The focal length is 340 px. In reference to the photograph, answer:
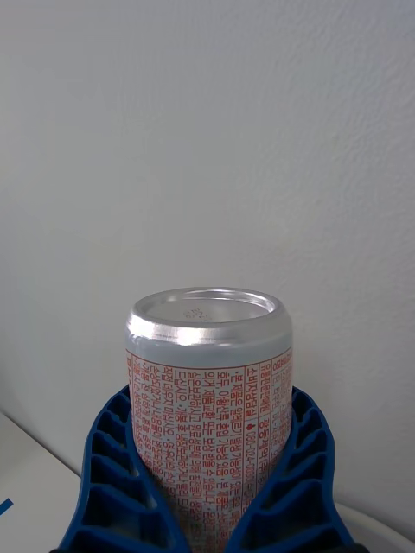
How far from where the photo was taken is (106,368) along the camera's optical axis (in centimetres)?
32.4

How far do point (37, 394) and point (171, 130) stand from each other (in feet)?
1.507

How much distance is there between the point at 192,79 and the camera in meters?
0.158

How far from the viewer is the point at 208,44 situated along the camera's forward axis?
0.482ft

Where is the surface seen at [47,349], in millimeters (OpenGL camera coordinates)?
(-189, -86, -399)

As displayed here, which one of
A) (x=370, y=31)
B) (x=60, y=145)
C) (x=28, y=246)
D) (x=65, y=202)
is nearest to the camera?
(x=370, y=31)

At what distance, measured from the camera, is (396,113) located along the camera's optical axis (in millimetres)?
117

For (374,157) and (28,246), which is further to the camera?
(28,246)

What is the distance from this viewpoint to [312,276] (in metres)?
0.159

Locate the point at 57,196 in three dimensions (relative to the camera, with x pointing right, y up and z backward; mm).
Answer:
(-118, 64, -268)

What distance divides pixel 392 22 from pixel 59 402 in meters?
0.491

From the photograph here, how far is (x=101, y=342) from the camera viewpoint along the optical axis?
31.0 cm

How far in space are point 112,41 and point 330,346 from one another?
0.638 feet

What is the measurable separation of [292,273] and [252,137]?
0.066 meters

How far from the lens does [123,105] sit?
0.190m

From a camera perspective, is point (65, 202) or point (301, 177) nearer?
point (301, 177)

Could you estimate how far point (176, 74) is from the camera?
0.531 ft
